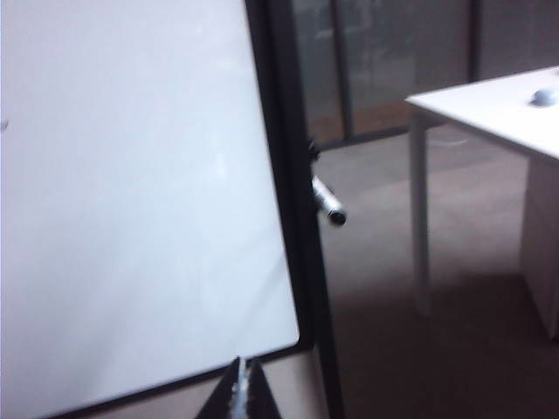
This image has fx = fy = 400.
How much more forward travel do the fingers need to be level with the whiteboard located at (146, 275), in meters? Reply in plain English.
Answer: Depth-wise, along the approach, the whiteboard located at (146, 275) lies in front of the fingers by 0.243 meters.
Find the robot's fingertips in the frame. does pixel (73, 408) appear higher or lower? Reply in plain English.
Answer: In the frame, pixel (73, 408) appears lower than the robot's fingertips.
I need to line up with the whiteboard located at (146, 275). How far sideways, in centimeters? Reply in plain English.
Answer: The lateral move that lines the hand up with the whiteboard located at (146, 275) is 13.6 centimeters left.
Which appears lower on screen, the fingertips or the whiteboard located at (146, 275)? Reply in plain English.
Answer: In the picture, the fingertips appear lower than the whiteboard located at (146, 275).
